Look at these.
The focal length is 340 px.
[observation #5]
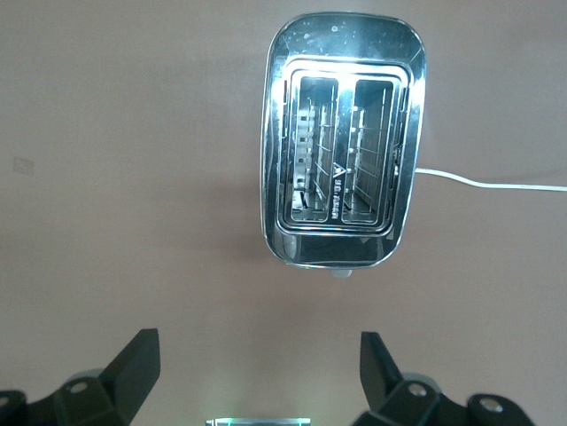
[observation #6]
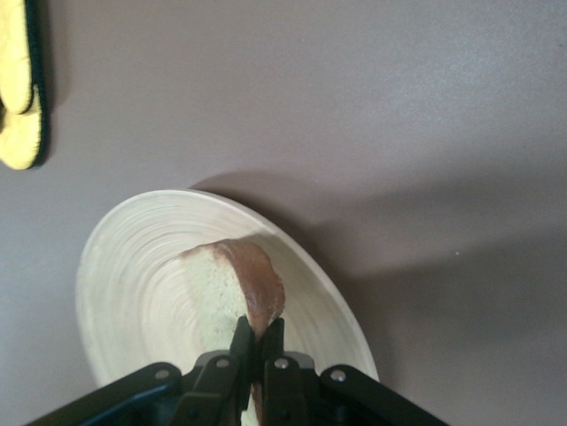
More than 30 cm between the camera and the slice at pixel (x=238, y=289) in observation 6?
no
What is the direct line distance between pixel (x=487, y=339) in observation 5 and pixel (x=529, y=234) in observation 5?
20.0 cm
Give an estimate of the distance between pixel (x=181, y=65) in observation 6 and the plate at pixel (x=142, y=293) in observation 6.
21.2 cm
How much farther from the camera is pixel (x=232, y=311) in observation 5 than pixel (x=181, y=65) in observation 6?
30.4 cm
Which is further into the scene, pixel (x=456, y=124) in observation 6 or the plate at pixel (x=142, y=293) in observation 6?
the plate at pixel (x=142, y=293) in observation 6
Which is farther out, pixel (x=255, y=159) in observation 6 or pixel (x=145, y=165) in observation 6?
pixel (x=145, y=165) in observation 6
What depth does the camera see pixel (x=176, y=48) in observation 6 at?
27.3 cm
